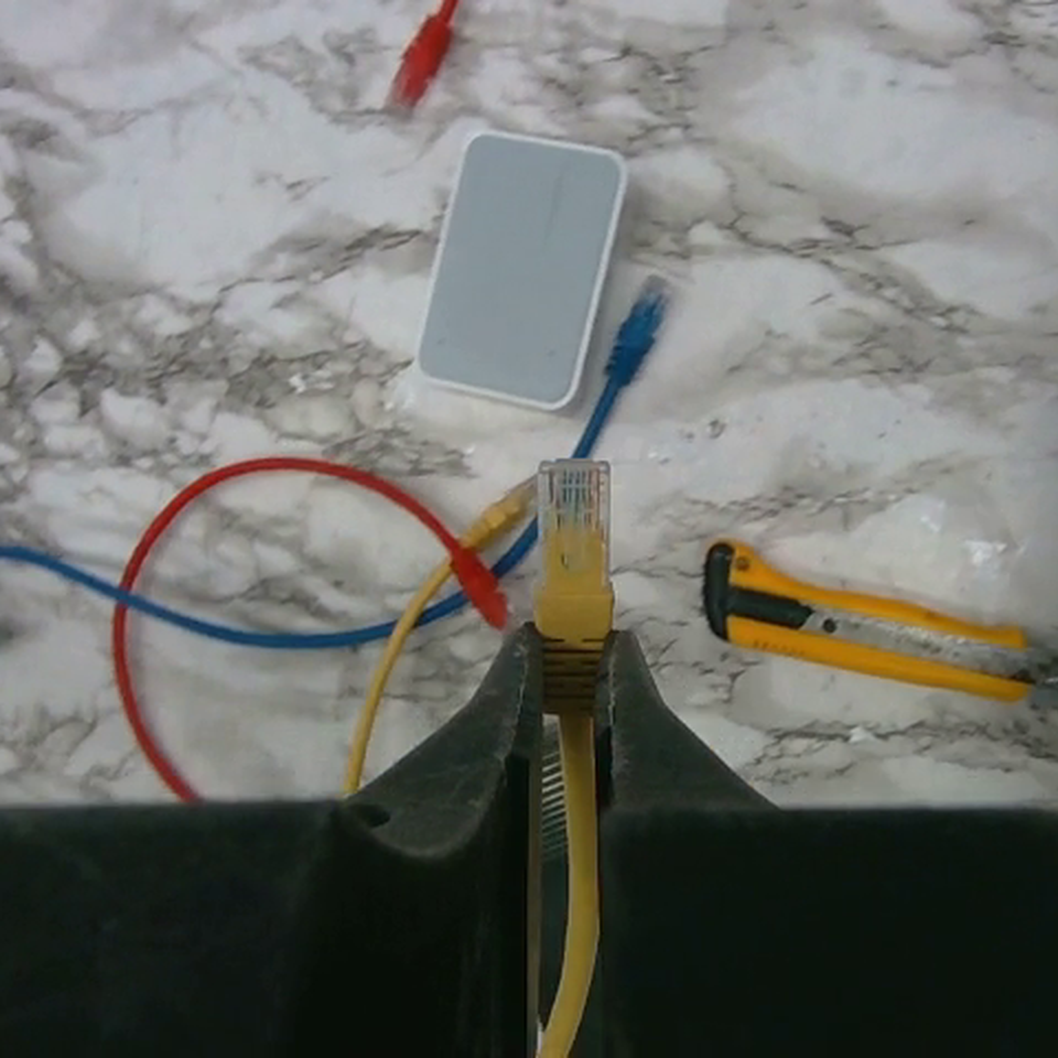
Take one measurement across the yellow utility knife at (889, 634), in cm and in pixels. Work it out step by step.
Actual size ≈ 2.9 cm
Edges: (877, 676), (900, 602)
Size in the image = √((900 − 877)² + (676 − 602)²) = 77 px
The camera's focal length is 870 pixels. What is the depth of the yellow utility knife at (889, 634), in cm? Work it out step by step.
Distance from the camera = focal length × actual size ÷ size in the image = 870 × 2.9 ÷ 77 = 32.8 cm
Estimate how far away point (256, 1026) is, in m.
0.035
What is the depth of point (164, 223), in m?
0.391
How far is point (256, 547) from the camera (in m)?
0.385
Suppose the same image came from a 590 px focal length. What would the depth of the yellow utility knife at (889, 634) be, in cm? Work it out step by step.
Distance from the camera = focal length × actual size ÷ size in the image = 590 × 2.9 ÷ 77 = 22.2 cm
